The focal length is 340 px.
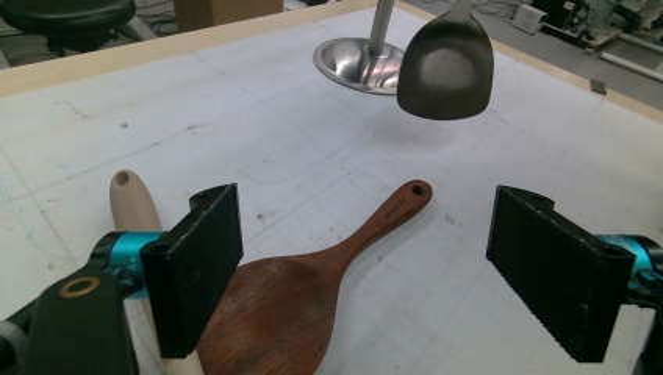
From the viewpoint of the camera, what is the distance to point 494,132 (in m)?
0.367

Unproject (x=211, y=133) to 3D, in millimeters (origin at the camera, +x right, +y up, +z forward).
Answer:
(-106, 47, 299)

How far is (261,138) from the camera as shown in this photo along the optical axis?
0.303 m

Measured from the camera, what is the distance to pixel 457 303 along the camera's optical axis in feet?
0.712

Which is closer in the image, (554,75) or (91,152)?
(91,152)

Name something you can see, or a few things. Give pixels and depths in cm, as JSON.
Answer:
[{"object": "reddish-brown wooden rice paddle", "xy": [305, 288], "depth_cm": 19.5}]

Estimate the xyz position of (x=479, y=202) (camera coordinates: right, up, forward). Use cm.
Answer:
(12.5, -1.3, 28.6)

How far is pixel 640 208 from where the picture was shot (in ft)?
1.021

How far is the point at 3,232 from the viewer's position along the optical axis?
8.17 inches

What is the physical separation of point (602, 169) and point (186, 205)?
398mm

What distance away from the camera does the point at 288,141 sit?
1.004ft

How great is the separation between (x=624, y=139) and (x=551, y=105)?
0.289ft

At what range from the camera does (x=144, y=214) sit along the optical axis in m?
0.197

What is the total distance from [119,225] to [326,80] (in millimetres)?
271

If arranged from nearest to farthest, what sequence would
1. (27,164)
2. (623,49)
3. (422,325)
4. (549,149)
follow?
(422,325)
(27,164)
(549,149)
(623,49)

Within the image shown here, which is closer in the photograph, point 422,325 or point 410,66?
point 422,325

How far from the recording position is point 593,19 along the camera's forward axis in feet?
7.922

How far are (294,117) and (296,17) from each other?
10.17 inches
